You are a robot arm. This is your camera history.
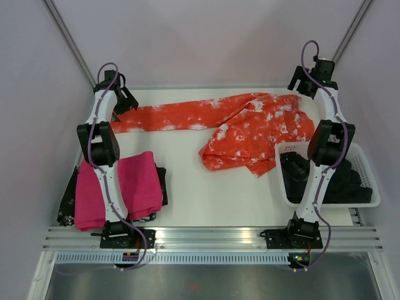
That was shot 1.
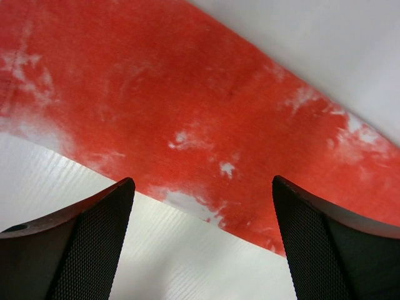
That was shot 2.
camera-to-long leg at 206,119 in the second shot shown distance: 7.5 in.
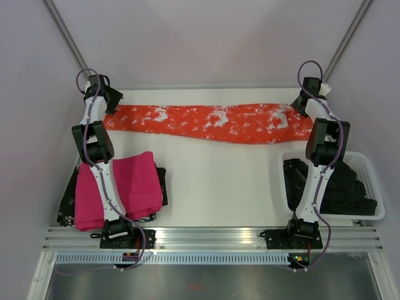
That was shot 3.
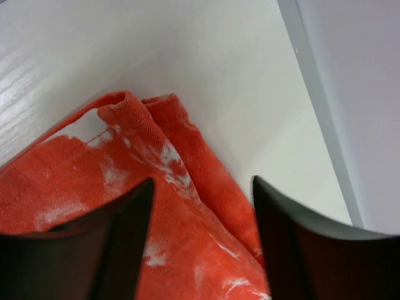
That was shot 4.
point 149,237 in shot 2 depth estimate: 9.3 in.
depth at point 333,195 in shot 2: 9.5 in.
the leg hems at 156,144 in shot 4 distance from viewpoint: 5.6 in.
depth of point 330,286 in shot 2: 3.2 in.
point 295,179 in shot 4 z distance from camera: 10.1 in.
